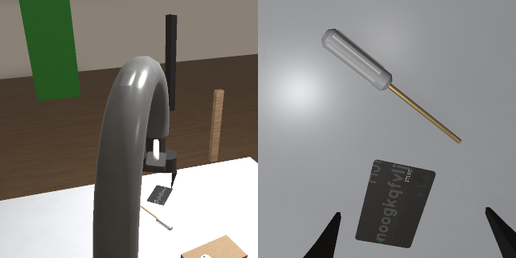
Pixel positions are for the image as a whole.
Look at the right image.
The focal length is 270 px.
<question>Estimate the real-world distance between the card at 393,204 and the screwdriver at 370,70. (in centimetres) Digits only.</question>
<answer>11.9</answer>
<question>Which would the camera see as farther away: the screwdriver at 370,70 or the card at 393,204?</question>
<answer>card</answer>
<question>farther from camera: point 480,129 or point 314,19?</question>
<answer>point 480,129</answer>
<question>what depth is point 433,24 at
(in centimetres) Digits only.</question>
<answer>18.3</answer>
<question>From this vantage point, how far off is point 290,139, in centimetres? Digits only.</question>
<answer>21.1</answer>
<question>Estimate the distance between the camera and point 301,63. (in centimetres) Digits only.</question>
<answer>19.1</answer>
